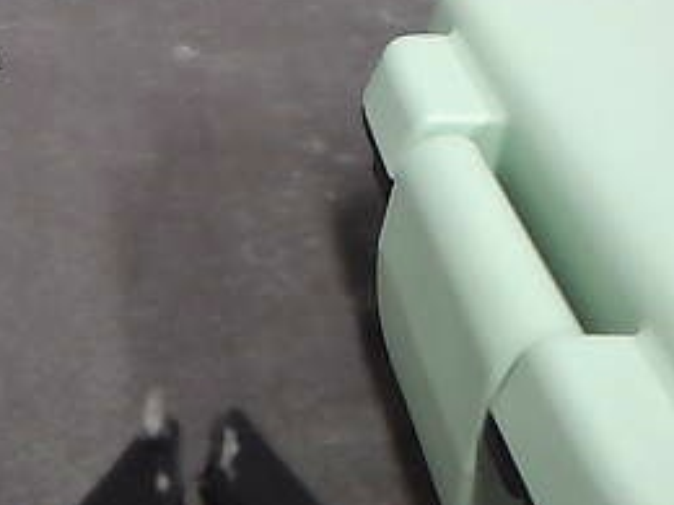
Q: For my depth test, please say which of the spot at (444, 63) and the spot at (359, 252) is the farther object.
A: The spot at (359, 252), by depth.
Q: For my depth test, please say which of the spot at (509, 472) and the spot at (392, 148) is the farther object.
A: The spot at (392, 148), by depth.
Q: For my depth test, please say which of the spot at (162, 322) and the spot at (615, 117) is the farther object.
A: The spot at (162, 322), by depth.
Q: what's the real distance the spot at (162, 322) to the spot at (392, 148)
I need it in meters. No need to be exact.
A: Best guess: 0.08 m.
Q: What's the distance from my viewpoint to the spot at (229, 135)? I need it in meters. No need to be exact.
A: Around 0.42 m.
